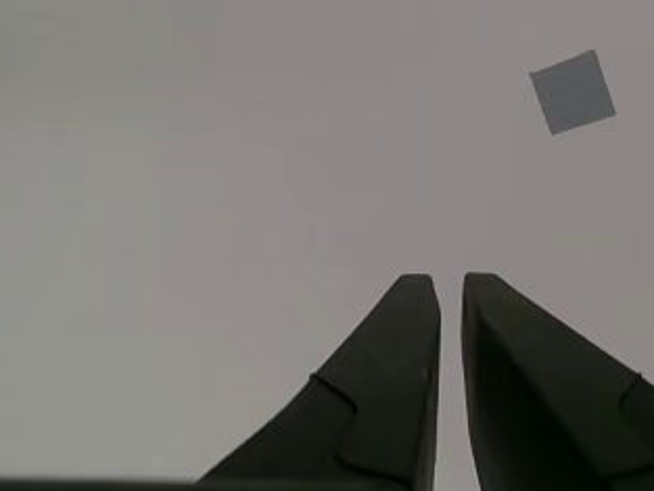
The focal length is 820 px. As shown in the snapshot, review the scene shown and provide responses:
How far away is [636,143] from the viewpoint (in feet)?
0.866

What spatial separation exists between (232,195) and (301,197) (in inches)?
1.04

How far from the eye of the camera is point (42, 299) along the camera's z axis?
12.75 inches

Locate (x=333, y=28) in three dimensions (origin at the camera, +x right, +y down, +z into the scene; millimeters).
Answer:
(2, -78, 287)

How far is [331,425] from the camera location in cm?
6.6

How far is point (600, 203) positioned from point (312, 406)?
0.723 ft

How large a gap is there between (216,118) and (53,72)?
0.230 feet

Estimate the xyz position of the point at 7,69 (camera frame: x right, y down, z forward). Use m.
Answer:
(-0.125, -0.069, 0.322)

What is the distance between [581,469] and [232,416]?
0.254 m

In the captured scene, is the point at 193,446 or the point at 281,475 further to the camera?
the point at 193,446

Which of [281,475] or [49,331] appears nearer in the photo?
[281,475]

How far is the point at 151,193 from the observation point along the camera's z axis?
12.20 inches

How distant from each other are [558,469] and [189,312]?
25.1 cm

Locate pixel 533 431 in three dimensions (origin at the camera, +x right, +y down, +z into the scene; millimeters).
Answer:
(18, 16, 73)

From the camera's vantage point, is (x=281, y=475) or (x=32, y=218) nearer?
(x=281, y=475)

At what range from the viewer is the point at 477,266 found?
279 millimetres

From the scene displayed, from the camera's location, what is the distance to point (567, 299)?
27.2 cm

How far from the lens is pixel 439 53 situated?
0.913 ft

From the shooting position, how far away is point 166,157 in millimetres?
307

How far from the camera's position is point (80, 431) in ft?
1.057

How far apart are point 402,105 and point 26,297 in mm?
164

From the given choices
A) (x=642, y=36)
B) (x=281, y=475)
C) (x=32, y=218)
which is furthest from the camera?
(x=32, y=218)

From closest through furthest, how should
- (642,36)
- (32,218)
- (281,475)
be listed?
(281,475), (642,36), (32,218)
